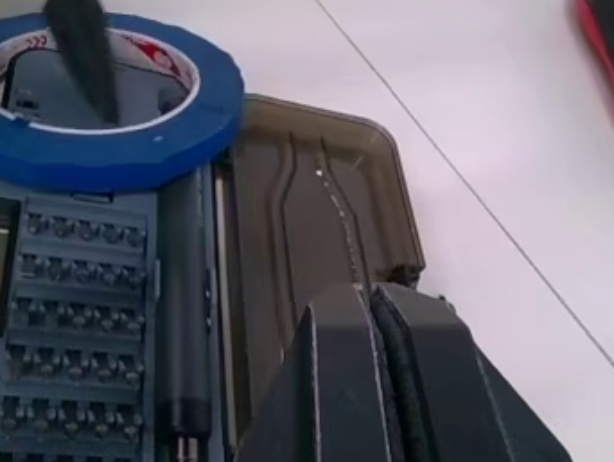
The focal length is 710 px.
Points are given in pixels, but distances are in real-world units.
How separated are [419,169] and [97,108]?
0.177 m

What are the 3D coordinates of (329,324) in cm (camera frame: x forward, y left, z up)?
(7.6, -0.2, -1.0)

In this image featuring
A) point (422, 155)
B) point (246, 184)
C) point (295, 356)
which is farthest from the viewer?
point (422, 155)

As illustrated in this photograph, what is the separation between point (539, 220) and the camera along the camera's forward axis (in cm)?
38.4

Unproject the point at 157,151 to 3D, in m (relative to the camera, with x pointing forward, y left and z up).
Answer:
(0.243, 0.052, 0.027)

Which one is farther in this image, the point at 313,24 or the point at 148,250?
the point at 313,24

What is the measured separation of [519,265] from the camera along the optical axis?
1.163 feet

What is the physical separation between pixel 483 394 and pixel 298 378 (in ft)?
0.059

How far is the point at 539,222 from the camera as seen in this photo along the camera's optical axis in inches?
15.09

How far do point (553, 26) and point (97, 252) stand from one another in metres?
0.418

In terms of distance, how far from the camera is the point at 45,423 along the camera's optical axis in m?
0.194

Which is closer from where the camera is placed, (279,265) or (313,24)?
(279,265)

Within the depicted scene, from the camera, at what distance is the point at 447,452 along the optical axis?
0.202ft

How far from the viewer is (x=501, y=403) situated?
6.8 cm

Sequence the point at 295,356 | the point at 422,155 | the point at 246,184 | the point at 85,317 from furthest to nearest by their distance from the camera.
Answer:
the point at 422,155 → the point at 246,184 → the point at 85,317 → the point at 295,356

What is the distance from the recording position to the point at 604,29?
1.555ft

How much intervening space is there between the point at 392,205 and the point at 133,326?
0.461 ft

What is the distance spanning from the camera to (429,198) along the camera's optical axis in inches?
14.03

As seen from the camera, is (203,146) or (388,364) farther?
(203,146)

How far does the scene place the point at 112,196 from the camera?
245mm

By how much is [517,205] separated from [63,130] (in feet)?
0.808

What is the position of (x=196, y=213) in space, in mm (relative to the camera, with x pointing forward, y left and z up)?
(256, 40, 6)

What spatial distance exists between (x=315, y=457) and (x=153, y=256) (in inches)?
7.35
